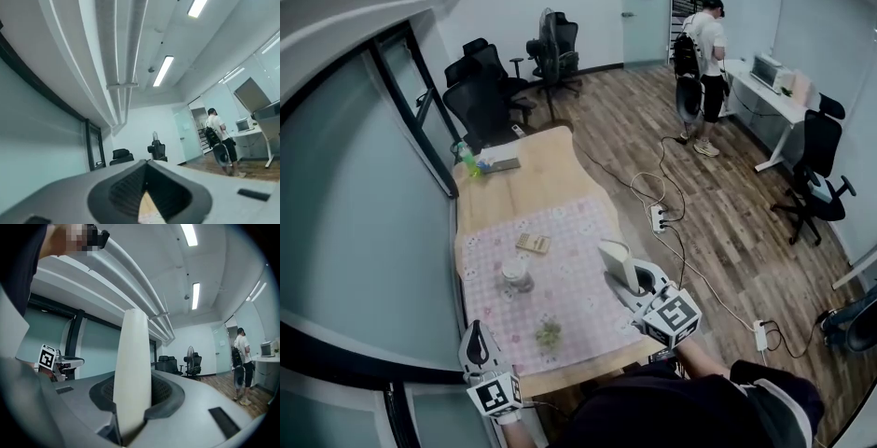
Guess how far the spot at 81,54 is from the lens.
=> 2.5 feet
Guess how far the spot at 119,85 is from the lens.
=> 4.1 feet
Camera distance of the spot at 112,156?
=> 7.5 feet
